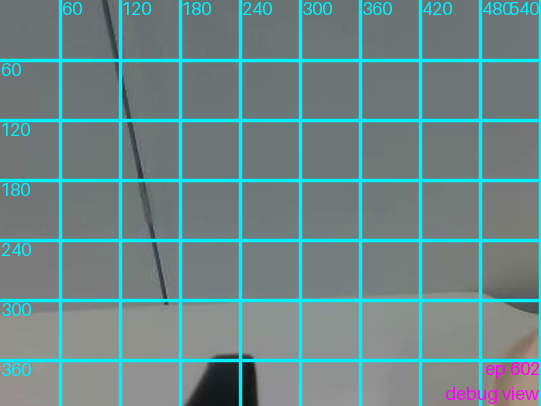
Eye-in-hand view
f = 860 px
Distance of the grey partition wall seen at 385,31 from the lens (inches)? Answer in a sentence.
I'd estimate 22.3 inches.
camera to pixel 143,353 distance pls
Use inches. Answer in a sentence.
It's 27.9 inches away.
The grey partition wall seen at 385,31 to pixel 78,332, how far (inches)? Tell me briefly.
Close to 14.3 inches.
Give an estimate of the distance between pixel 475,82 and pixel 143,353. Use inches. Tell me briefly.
Best guess: 13.4 inches.
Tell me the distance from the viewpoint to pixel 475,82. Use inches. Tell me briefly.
Roughly 23.4 inches.
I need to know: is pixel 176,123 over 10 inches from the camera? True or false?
true
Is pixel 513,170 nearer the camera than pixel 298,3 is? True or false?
false
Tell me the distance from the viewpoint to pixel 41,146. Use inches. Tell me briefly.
Depth: 24.5 inches.
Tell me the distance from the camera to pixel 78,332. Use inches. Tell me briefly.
Estimated at 28.7 inches.
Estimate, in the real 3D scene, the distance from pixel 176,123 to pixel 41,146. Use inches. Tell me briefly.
Best guess: 3.9 inches.
